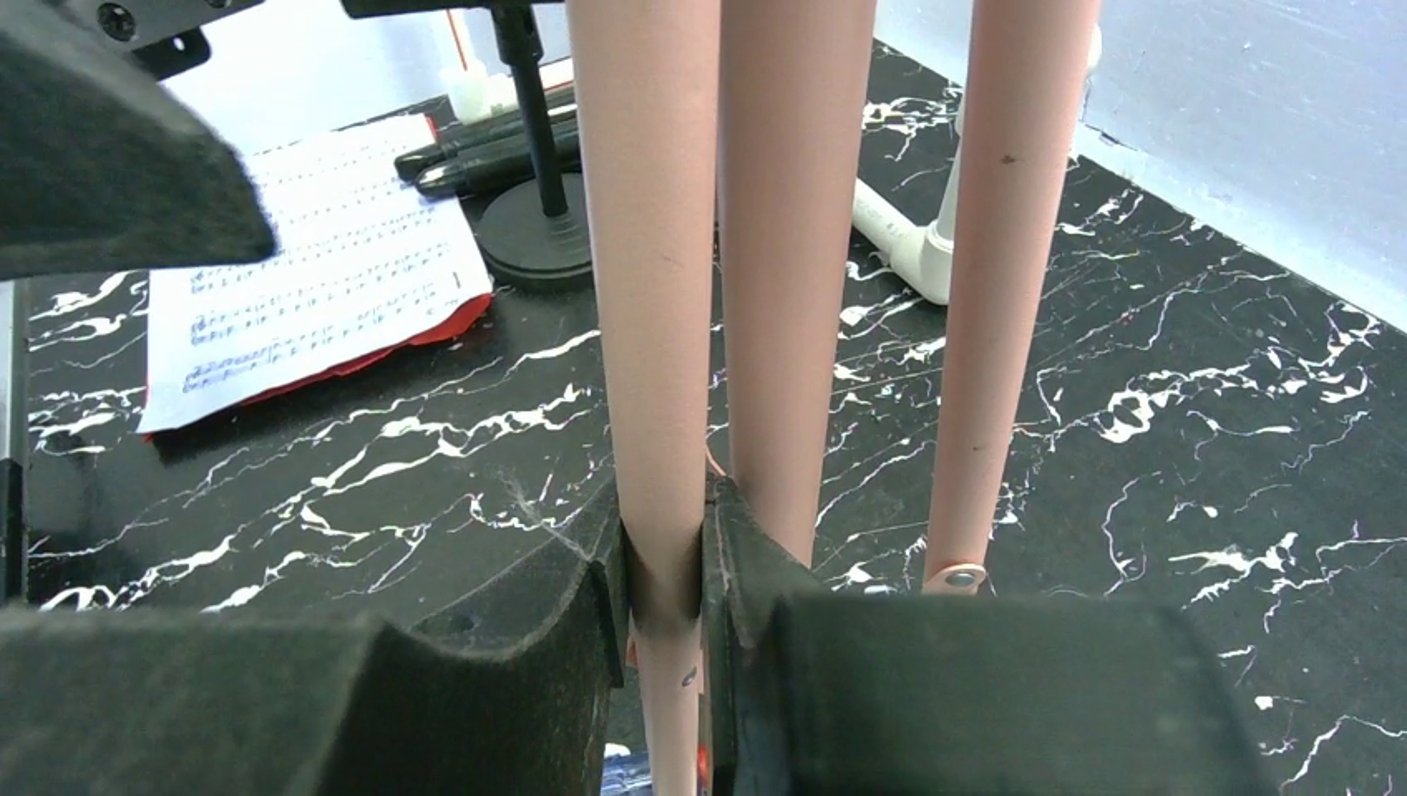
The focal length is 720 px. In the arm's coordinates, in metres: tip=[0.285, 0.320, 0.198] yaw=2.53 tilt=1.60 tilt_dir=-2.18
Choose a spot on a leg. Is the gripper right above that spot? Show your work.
Leg: at (793, 70)
Where the gripper would land: (706, 753)
Offset right in the picture ≈ 0.023 m
Offset up in the picture ≈ 0.002 m
Picture right, in the arm's axes = (cos(yaw), sin(yaw)) = (cos(2.53), sin(2.53)) = (-0.819, 0.574)
Picture up, in the arm's axes = (-sin(yaw), cos(yaw)) = (-0.574, -0.819)
Move = offset right · picture right + offset up · picture up = 0.023 · (-0.819, 0.574) + 0.002 · (-0.574, -0.819) = (-0.020, 0.012) m
Goal = tip + move = (0.285, 0.320) + (-0.020, 0.012) = (0.265, 0.332) m
Length of the move = √((-0.020)² + 0.012²) = 0.023 m
Lined up (within 0.02 m)? 0.023 ≥ 0.02, so no
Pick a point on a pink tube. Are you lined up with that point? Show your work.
Pink tube: at (642, 42)
Where the gripper would land: (706, 753)
Offset right in the picture ≈ 0.006 m, ignoring height (the point only appears left of the landing spot because of the viewpoint)
Offset up in the picture ≈ -0.016 m, ignoring height (the point only appears above the landing spot because of the viewpoint)
Picture right, in the arm's axes = (cos(yaw), sin(yaw)) = (cos(2.53), sin(2.53)) = (-0.819, 0.574)
Picture up, in the arm's axes = (-sin(yaw), cos(yaw)) = (-0.574, -0.819)
Move = offset right · picture right + offset up · picture up = 0.006 · (-0.819, 0.574) + (-0.016) · (-0.574, -0.819) = (0.004, 0.017) m
Goal = tip + move = (0.285, 0.320) + (0.004, 0.017) = (0.289, 0.337) m
Length of the move = √(0.004² + 0.017²) = 0.017 m
Lined up (within 0.02 m)? 0.017 < 0.02, so yes
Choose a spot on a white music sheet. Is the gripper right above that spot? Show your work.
White music sheet: at (374, 272)
Where the gripper would land: (706, 753)
Offset right in the picture ≈ -0.217 m
Offset up in the picture ≈ 0.299 m
Picture right, in the arm's axes = (cos(yaw), sin(yaw)) = (cos(2.53), sin(2.53)) = (-0.819, 0.574)
Picture up, in the arm's axes = (-sin(yaw), cos(yaw)) = (-0.574, -0.819)
Move = offset right · picture right + offset up · picture up = -0.217 · (-0.819, 0.574) + 0.299 · (-0.574, -0.819) = (0.006, -0.369) m
Goal = tip + move = (0.285, 0.320) + (0.006, -0.369) = (0.291, -0.049) m
Length of the move = √(0.006² + (-0.369)²) = 0.369 m
Lined up (within 0.02 m)? 0.369 ≥ 0.02, so no
